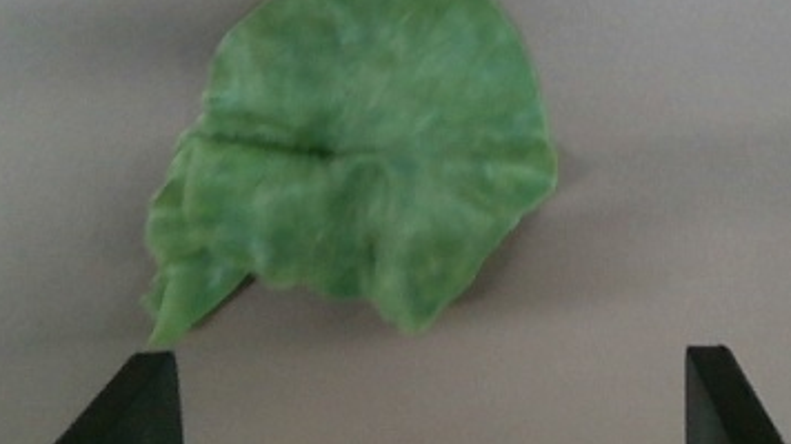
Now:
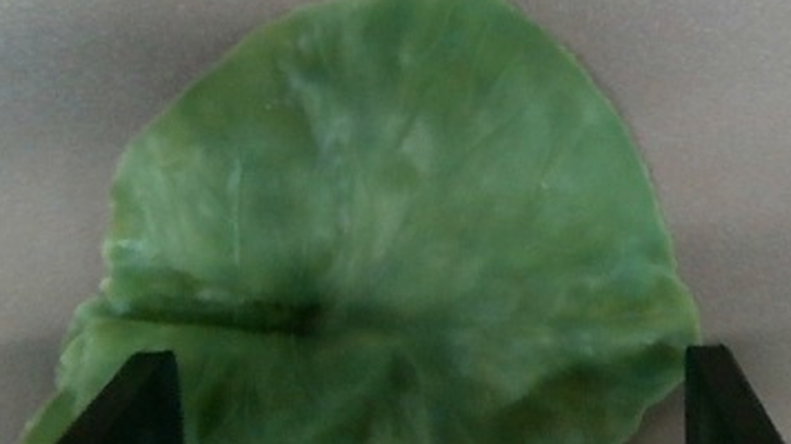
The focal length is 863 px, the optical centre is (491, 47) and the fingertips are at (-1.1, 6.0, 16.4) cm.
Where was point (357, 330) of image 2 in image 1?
[355, 151]
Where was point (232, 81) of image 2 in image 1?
[289, 1]
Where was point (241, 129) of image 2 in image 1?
[293, 29]
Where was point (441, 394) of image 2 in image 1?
[401, 192]
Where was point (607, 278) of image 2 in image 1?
[505, 133]
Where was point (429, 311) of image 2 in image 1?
[398, 142]
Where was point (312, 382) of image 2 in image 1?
[326, 183]
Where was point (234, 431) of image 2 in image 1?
[278, 210]
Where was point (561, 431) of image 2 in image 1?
[469, 219]
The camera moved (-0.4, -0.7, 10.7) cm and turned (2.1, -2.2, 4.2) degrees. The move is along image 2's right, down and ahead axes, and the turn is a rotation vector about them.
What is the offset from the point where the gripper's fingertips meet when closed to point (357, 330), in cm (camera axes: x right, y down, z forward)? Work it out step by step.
Match in image 1: (355, 151)
Lens distortion: small
With the camera's turn undone = (355, 151) rotated by (-2.1, 2.2, -4.2) degrees = (397, 191)
Parallax in y = 191 − 330 = -139 px
Pixels from centre = 191 − 47 = 144 px
Depth = (focal length × move down − pixels from centre × move ahead) / parallax = (863 × (-0.7) − 144 × 10.7) / (-139) = (-604.1 − 1540.8) / (-139) = -2144.9 / (-139) = 15.4 cm
Right of the camera = (x − centre x) × depth / focal length = (357 − 491) × 15.4 / 863 = -2.4 cm
Down from the camera = (y − centre y) × depth / focal length = (330 − 47) × 15.4 / 863 = 5.1 cm
From the fingertips = (right, down, depth) − fingertips = (-2.4, 5.1, 15.4) − (-1.1, 6.0, 16.4) = (-1.3, -0.9, -1.0) cm
Would closing now pinch that exact spot? maybe
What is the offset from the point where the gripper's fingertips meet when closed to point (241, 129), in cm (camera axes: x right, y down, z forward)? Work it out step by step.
Match in image 1: (293, 29)
Lens distortion: small
With the camera's turn undone = (293, 29) rotated by (-2.1, 2.2, -4.2) degrees = (328, 74)
Parallax in x = 328 − 241 = 87 px
Pixels from centre = 328 − 491 = -163 px
Depth = (focal length × move right − pixels from centre × move ahead) / parallax = (863 × (-0.4) − (-163) × 10.7) / 87 = (-345.2 − (-1744.1)) / 87 = 1398.9 / 87 = 16.1 cm
Right of the camera = (x − centre x) × depth / focal length = (241 − 491) × 16.1 / 863 = -4.7 cm
Down from the camera = (y − centre y) × depth / focal length = (129 − 47) × 16.1 / 863 = 1.5 cm
From the fingertips = (right, down, depth) − fingertips = (-4.7, 1.5, 16.1) − (-1.1, 6.0, 16.4) = (-3.6, -4.5, -0.3) cm
Would closing now pinch that exact spot? no
